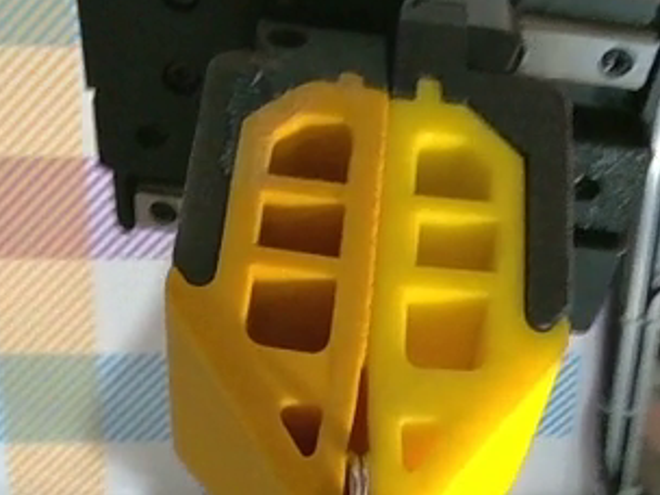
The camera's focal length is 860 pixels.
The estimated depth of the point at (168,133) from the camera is 15cm.
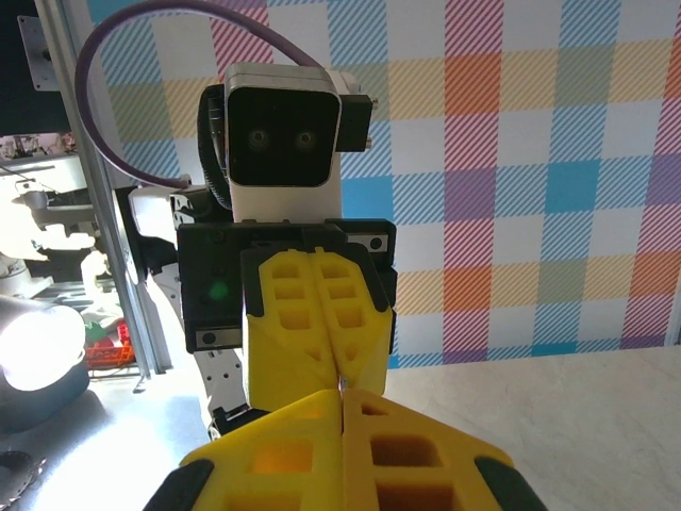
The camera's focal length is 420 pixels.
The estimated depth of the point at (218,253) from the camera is 17cm.
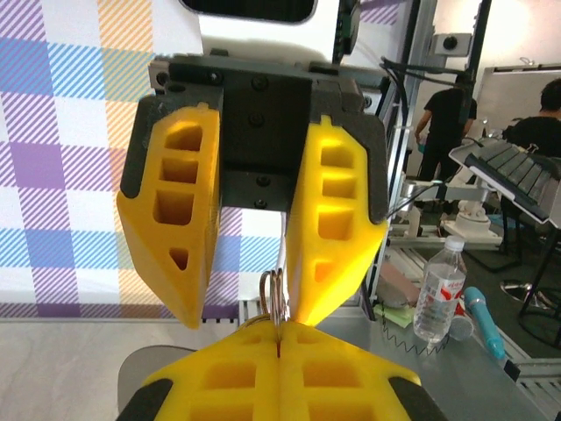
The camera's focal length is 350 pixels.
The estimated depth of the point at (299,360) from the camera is 7cm.
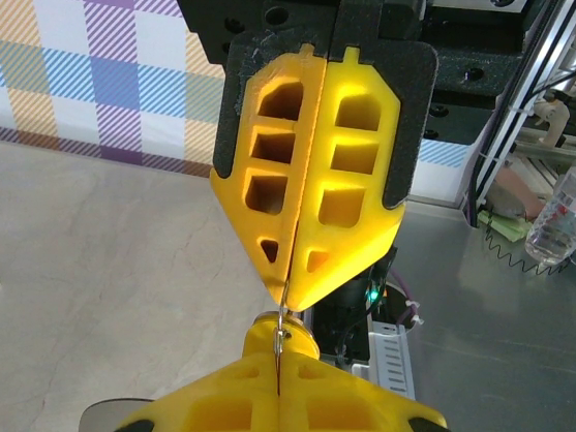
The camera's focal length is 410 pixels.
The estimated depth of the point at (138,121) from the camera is 78cm.
